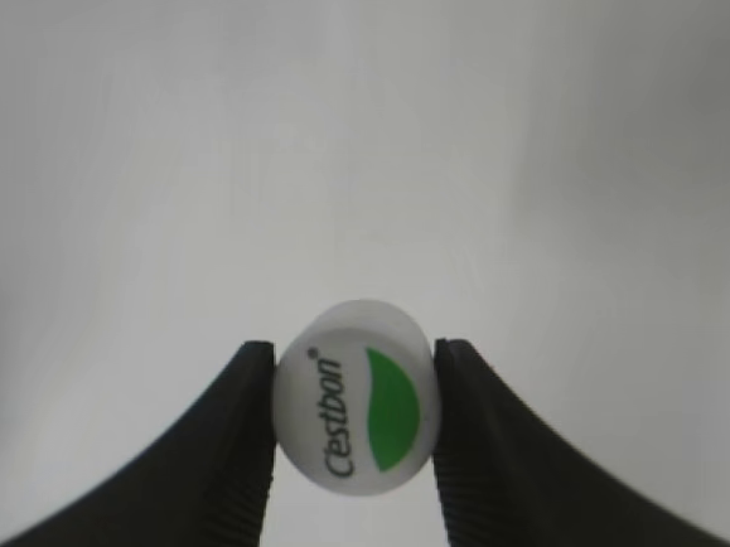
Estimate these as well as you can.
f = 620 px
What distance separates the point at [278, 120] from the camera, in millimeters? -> 182 millimeters
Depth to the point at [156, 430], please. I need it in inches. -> 8.5 inches
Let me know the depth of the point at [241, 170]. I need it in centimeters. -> 18.7 centimeters
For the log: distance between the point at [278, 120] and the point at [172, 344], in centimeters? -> 8.2 centimeters
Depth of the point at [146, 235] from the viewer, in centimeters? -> 19.7 centimeters
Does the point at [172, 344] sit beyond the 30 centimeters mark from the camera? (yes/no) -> no
